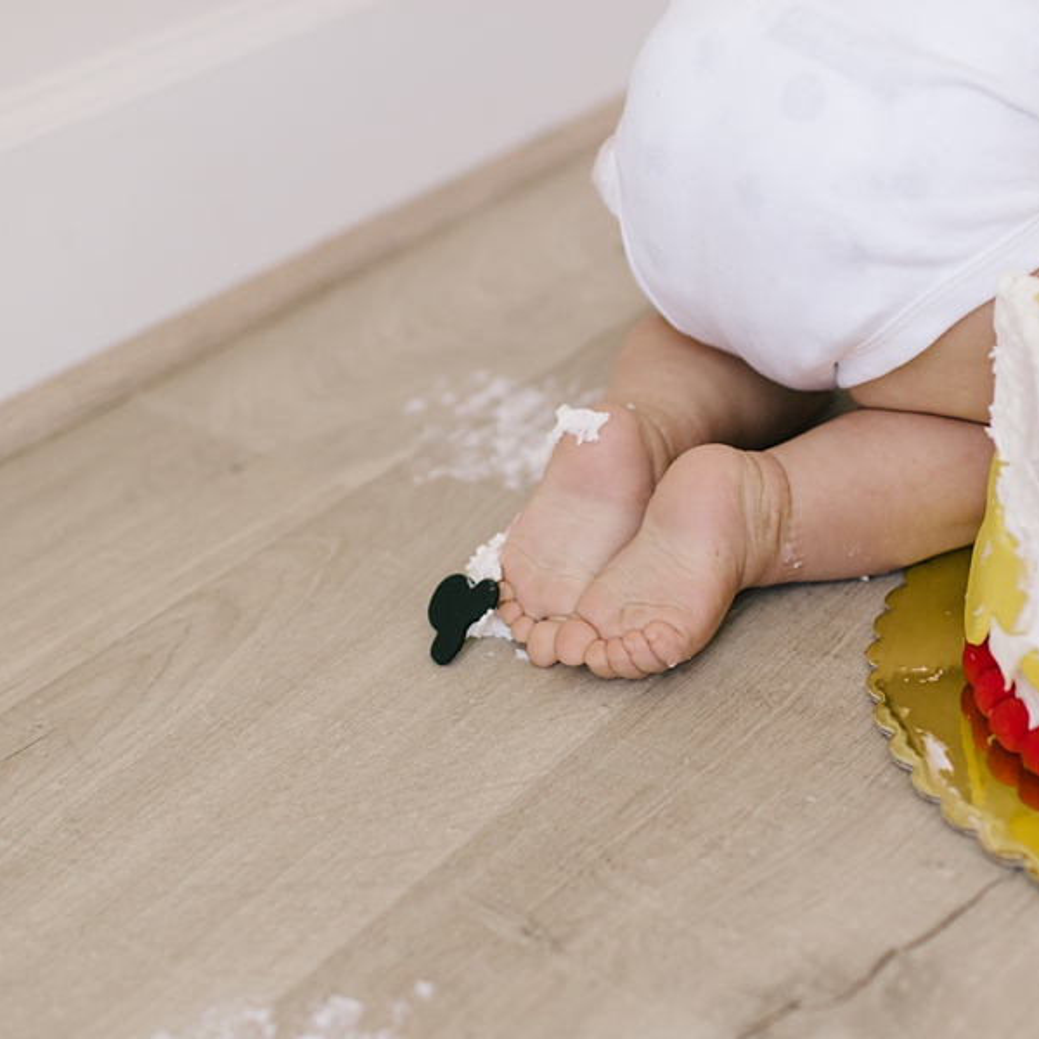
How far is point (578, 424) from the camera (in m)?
0.862
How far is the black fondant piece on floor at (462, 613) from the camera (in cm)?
83.2
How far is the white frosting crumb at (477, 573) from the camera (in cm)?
85.4
